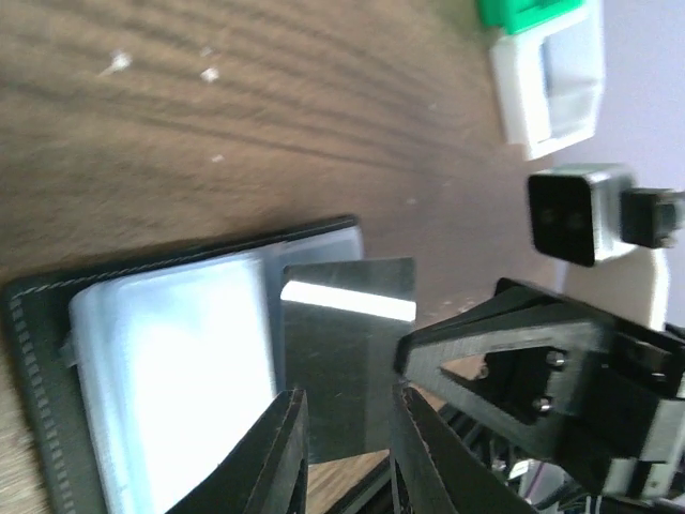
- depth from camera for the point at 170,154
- 5.5 in.
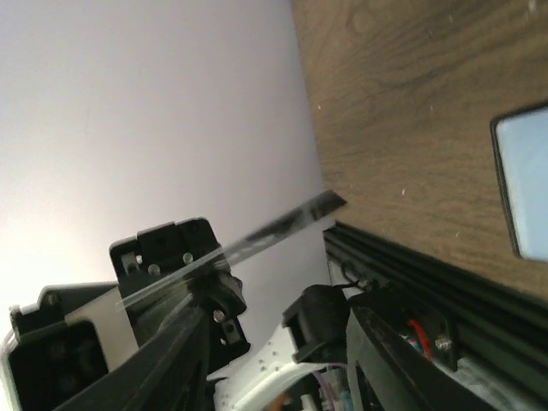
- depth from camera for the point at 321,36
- 20.0 in.
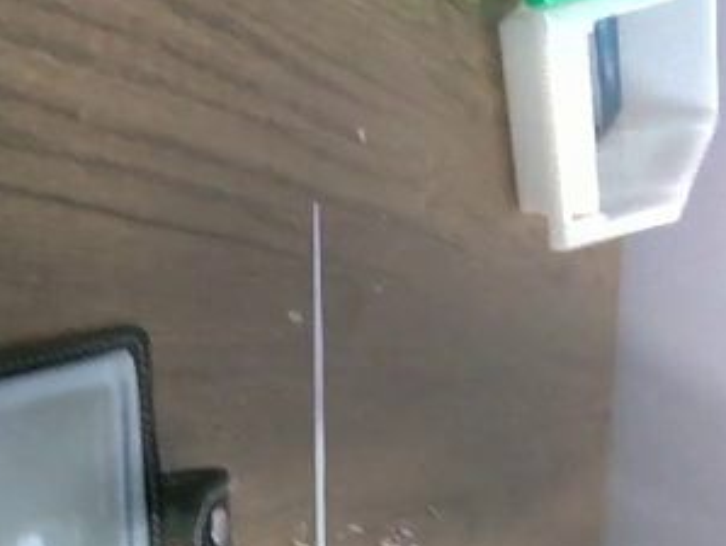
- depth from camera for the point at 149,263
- 9.7 in.
